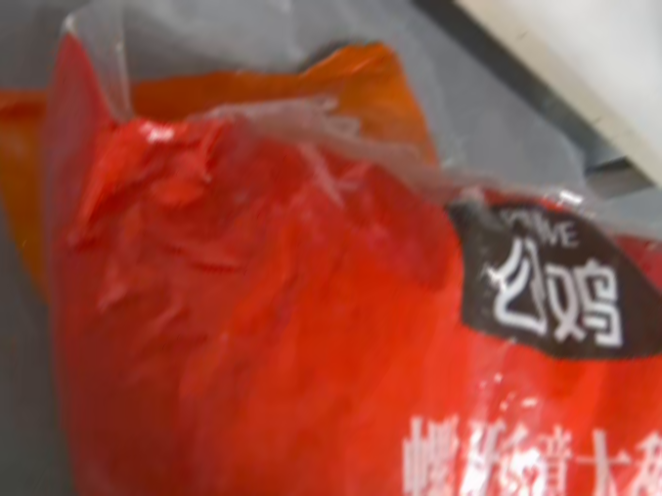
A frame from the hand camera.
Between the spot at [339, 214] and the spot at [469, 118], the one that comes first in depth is the spot at [339, 214].
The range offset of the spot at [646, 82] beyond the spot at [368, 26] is 6.9 centimeters.
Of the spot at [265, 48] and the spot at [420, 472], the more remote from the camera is the spot at [265, 48].
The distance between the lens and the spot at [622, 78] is 35.9 centimeters.
